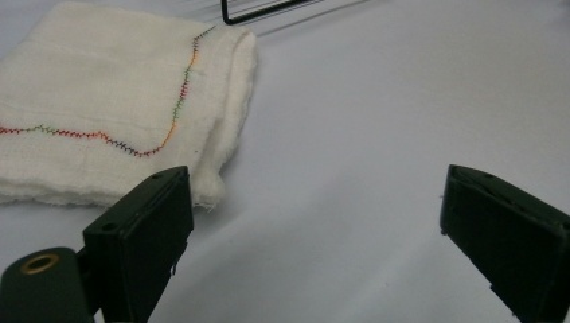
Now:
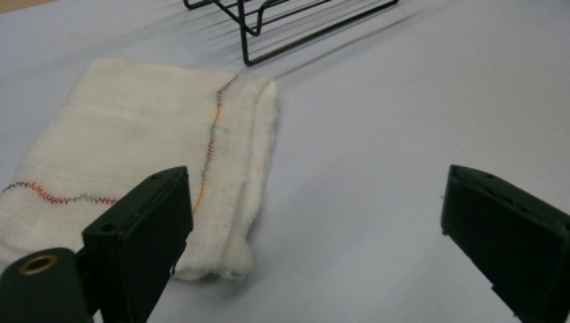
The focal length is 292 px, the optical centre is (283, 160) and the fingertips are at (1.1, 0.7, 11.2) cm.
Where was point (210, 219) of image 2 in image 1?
[179, 147]
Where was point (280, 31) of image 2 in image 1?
out of view
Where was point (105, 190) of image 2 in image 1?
[65, 122]
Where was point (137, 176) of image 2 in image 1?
[102, 109]
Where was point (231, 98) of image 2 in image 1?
[208, 45]
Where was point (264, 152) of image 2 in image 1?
[241, 97]
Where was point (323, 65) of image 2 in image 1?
[303, 27]
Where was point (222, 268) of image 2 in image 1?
[192, 192]
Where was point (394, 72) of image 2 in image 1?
[375, 37]
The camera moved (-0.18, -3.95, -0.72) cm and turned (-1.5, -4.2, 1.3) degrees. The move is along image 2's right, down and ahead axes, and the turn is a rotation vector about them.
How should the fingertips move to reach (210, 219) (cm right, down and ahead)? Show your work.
In image 1: (179, 147)
Lens distortion: small
Corrected for the turn = (179, 147) rotated by (1.5, 4.2, -1.3) degrees = (202, 142)
Parallax in y = 142 − 219 = -77 px
Pixels from centre = 142 − 160 = -18 px
Depth = (focal length × move down − pixels from centre × move ahead) / parallax = (292 × (-3.95) − (-18) × (-0.72)) / (-77) = (-1153.4 − 12.96) / (-77) = -1166.36 / (-77) = 15.1 cm
Right of the camera = (x − centre x) × depth / focal length = (210 − 283) × 15.1 / 292 = -3.8 cm
Down from the camera = (y − centre y) × depth / focal length = (219 − 160) × 15.1 / 292 = 3.1 cm
Offset = (right, down, depth) − fingertips = (-3.8, 3.1, 15.1) − (1.1, 0.7, 11.2) = (-4.9, 2.4, 3.9) cm
Between the fingers? no
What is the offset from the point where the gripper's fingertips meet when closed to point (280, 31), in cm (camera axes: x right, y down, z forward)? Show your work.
In image 1: out of view, so can't triangulate
Depth ≈ 27.2 cm
Right of the camera = (x − centre x) × depth / focal length = (280 − 283) × 27.2 / 292 = -0.3 cm
Down from the camera = (y − centre y) × depth / focal length = (31 − 160) × 27.2 / 292 = -12.0 cm
Offset = (right, down, depth) − fingertips = (-0.3, -12.0, 27.2) − (1.1, 0.7, 11.2) = (-1.4, -12.7, 16.0) cm
Between the fingers? no
